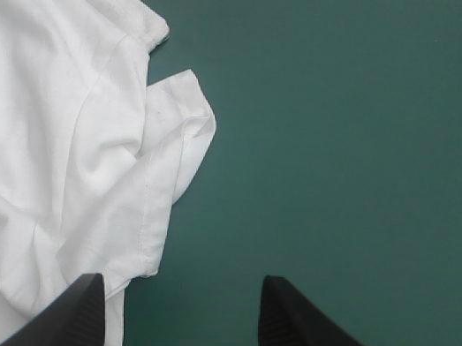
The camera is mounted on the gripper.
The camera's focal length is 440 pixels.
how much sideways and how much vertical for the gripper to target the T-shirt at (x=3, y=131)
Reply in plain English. Before approaching the T-shirt at (x=3, y=131), the arm must first move 11.8 cm to the left and 0.7 cm up.
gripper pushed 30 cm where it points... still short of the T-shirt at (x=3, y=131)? no
